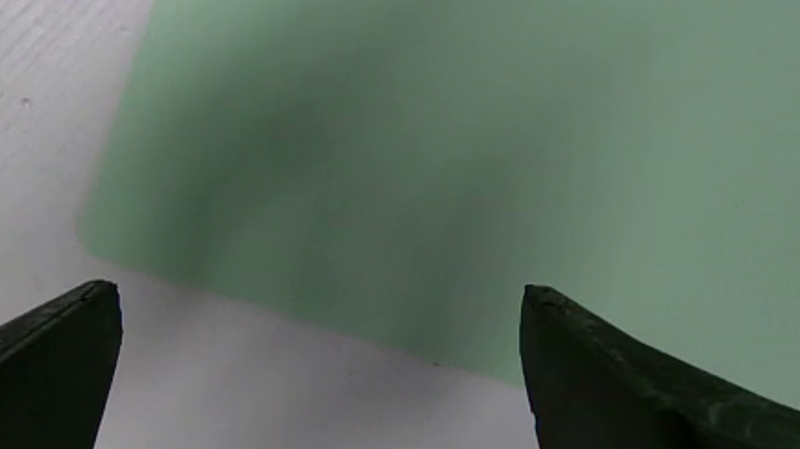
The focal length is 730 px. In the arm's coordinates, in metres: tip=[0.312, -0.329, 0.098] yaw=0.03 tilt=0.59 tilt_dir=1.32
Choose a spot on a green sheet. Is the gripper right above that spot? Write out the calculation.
Green sheet: at (588, 32)
Going straight down, the gripper lands at: (278, 191)
Offset right in the image: about 0.096 m
Offset up in the image: about 0.048 m
Image right, in the arm's axes = (cos(yaw), sin(yaw)) = (cos(0.03), sin(0.03)) = (1.000, 0.030)
Image up, in the arm's axes = (-sin(yaw), cos(yaw)) = (-0.030, 1.000)
Move = offset right * image right + offset up * image up = 0.096 * (1.000, 0.030) + 0.048 * (-0.030, 1.000) = (0.095, 0.051) m
New position = tip + move = (0.312, -0.329) + (0.095, 0.051) = (0.407, -0.278) m
Distance to move = sqrt(0.095^2 + 0.051^2) = 0.108 m
Lined up (within 0.02 m)? 0.108 >= 0.02, so no
